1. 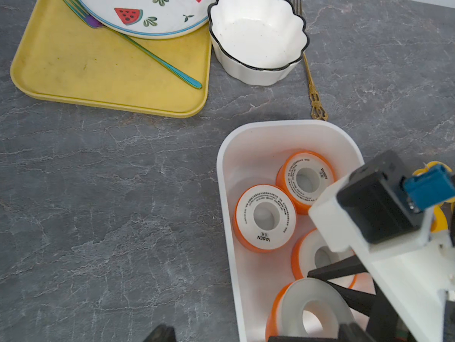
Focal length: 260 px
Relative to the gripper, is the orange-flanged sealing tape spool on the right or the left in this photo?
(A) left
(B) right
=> B
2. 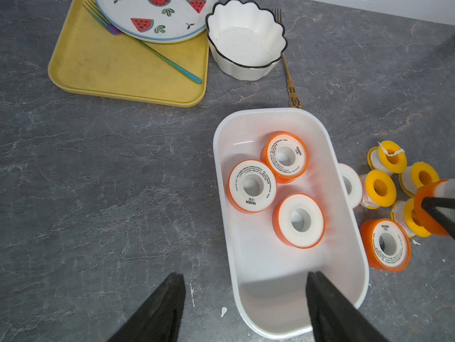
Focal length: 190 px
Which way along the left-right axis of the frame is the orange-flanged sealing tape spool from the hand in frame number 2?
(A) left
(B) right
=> B
